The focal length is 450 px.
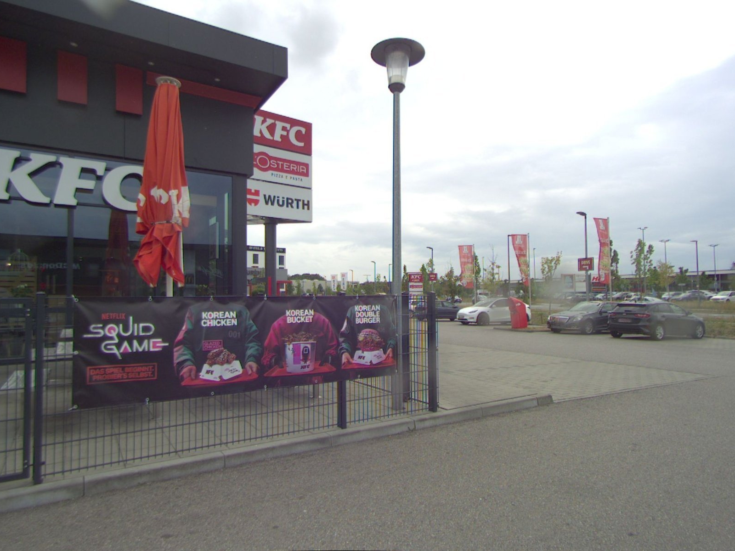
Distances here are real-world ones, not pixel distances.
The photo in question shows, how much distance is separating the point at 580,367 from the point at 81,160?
10590 millimetres

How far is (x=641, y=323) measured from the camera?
56.6ft

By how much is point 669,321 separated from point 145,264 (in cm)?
1904

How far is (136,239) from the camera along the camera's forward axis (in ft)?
19.7

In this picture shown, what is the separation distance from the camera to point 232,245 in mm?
10655

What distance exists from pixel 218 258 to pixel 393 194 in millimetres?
59910

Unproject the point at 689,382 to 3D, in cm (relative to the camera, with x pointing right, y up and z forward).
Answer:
(516, -166, 756)

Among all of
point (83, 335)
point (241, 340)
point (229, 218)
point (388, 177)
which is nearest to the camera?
point (83, 335)

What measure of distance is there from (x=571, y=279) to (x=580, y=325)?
6051 centimetres

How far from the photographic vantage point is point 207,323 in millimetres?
3720

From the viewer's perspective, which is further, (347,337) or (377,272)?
(377,272)

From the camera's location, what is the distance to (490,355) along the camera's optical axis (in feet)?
34.4

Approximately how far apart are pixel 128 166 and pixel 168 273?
180 inches

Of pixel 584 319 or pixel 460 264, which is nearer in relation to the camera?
pixel 584 319

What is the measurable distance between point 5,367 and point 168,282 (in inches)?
160

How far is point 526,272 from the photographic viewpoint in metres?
36.7

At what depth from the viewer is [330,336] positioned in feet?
14.3

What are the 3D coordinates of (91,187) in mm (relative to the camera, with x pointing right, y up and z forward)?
(-5761, 1772, 9145)

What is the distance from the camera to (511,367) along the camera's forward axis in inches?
341

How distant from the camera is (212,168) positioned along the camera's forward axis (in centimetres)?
1049

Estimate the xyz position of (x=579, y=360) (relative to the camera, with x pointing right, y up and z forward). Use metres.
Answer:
(4.57, -1.77, 10.01)

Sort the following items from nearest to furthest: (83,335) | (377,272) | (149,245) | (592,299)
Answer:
(83,335)
(149,245)
(592,299)
(377,272)
